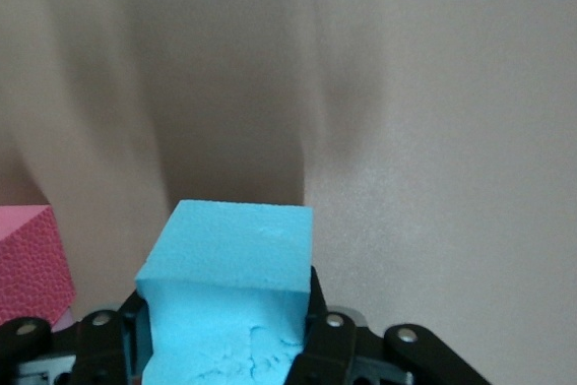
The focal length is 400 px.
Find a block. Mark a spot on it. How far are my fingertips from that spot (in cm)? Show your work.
Where the fingertips would meet: pixel (233, 298), depth ≈ 16.4 cm
Block: pixel (225, 277), depth ≈ 12.5 cm
Forward = object depth - fingertip depth = 12.5 - 16.4 = -3.9 cm
Right of the fingertips ≈ 0.0 cm
Down from the fingertips ≈ -2.2 cm
Straight-line distance = sqrt(forward^2 + right^2 + down^2) = sqrt((-3.9)^2 + 0.0^2 + (-2.2)^2) = 4.5 cm
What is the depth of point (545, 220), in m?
0.182
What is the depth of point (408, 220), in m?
0.190
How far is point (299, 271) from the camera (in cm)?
12.9
